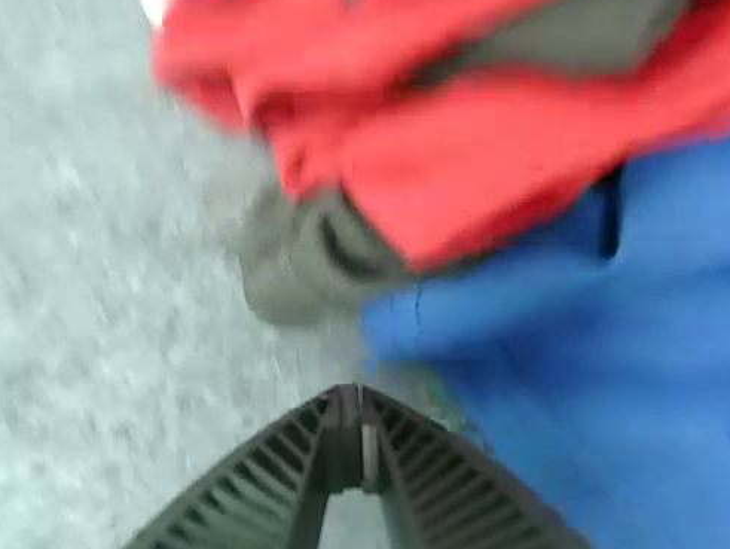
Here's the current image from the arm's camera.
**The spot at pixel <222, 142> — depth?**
21 cm

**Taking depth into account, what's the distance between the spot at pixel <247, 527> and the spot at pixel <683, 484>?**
10 cm

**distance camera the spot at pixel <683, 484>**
15 cm

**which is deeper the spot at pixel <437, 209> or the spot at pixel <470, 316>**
the spot at pixel <470, 316>

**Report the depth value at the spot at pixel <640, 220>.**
13 cm

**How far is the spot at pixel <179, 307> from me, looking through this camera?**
19 cm

